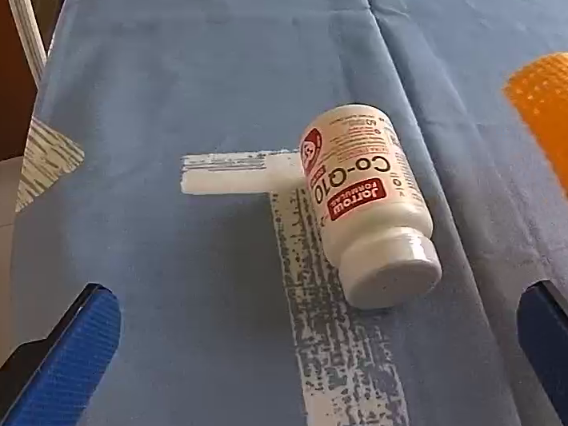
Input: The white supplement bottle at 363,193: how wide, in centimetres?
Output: 4.3
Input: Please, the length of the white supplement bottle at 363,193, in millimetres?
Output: 89
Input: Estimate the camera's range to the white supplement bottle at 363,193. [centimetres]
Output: 19.0
